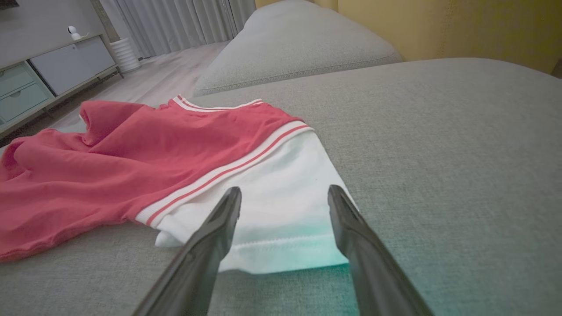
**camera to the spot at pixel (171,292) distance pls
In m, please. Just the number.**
0.059

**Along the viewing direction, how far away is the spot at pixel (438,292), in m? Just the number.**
0.104

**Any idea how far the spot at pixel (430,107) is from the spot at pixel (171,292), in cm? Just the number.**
25.5

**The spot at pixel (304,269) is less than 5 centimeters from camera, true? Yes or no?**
no

